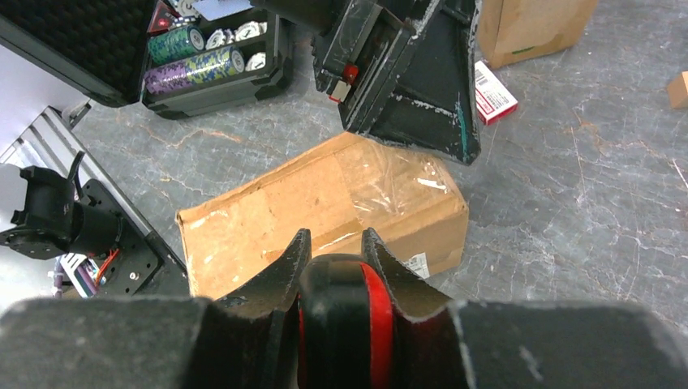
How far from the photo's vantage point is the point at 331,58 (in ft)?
0.521

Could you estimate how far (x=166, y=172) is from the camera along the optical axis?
49.5cm

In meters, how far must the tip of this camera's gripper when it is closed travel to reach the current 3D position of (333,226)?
0.048

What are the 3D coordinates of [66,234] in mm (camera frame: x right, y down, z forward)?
(-301, 43, 380)

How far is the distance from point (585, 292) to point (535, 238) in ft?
0.201

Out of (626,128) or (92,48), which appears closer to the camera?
(626,128)

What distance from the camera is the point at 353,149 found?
0.688 feet

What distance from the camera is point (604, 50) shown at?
1.240ft

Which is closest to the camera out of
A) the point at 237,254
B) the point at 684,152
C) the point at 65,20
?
the point at 237,254

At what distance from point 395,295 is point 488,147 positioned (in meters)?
0.343

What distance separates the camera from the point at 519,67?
1.306 ft

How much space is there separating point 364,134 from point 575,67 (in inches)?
13.72

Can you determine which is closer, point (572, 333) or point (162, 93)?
point (572, 333)

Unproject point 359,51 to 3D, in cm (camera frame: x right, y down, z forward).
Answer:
(0.8, -6.7, 16.2)

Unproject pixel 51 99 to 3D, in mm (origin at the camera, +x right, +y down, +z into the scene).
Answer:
(-514, -171, 614)

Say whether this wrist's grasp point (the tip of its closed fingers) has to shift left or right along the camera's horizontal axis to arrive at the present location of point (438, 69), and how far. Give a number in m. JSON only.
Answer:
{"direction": "right", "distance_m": 0.046}

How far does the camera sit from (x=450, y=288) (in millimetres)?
348

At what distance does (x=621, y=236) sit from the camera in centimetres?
32.2

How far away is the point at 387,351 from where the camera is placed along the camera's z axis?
69 mm

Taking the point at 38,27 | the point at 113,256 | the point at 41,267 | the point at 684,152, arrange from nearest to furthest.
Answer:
the point at 684,152 → the point at 38,27 → the point at 113,256 → the point at 41,267

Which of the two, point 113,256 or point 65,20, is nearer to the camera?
point 65,20

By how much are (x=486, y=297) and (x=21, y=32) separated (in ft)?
1.736

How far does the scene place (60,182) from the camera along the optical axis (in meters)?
0.386

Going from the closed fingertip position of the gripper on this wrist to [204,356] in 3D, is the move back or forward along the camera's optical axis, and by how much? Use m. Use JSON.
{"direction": "back", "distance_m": 0.110}

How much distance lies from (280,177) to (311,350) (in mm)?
159

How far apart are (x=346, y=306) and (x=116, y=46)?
0.528 m

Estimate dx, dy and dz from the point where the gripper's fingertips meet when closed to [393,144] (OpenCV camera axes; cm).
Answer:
(2.7, -4.2, 2.4)
